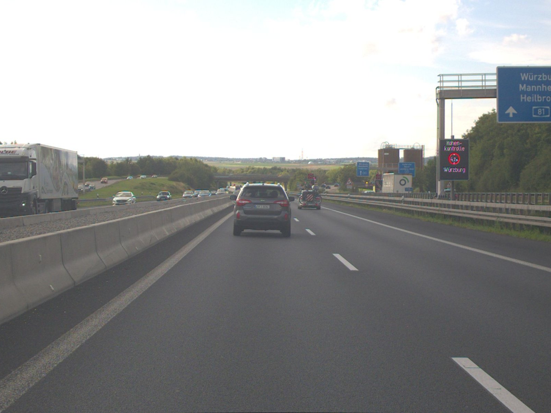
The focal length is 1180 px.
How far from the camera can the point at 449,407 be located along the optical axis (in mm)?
8347

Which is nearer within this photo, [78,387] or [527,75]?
[78,387]

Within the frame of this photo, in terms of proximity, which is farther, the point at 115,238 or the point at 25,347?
the point at 115,238

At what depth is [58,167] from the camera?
6320 cm

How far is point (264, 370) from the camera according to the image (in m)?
9.95

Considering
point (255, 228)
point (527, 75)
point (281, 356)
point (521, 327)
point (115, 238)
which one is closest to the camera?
point (281, 356)

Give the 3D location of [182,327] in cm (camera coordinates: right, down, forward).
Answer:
(-101, 131, 1288)

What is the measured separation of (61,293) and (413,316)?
473cm

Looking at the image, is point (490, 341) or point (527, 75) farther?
point (527, 75)

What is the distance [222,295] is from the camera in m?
16.7

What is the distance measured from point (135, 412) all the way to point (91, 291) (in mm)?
9061

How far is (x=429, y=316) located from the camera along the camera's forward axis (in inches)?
563

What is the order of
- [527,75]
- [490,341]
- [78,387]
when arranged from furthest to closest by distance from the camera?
1. [527,75]
2. [490,341]
3. [78,387]

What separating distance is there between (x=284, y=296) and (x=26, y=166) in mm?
47501

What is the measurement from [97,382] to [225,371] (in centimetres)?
120

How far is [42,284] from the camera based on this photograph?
14.9m

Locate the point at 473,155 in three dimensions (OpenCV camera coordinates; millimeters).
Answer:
(11673, -2966, 69470)

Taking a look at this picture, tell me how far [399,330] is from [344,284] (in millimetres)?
6187

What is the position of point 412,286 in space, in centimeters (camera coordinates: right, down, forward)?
(218, 127, 1878)

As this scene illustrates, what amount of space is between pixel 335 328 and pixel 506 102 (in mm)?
61598

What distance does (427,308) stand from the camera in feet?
50.3

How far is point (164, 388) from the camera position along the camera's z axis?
8.91m

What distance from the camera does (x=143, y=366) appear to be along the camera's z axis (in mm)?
10087
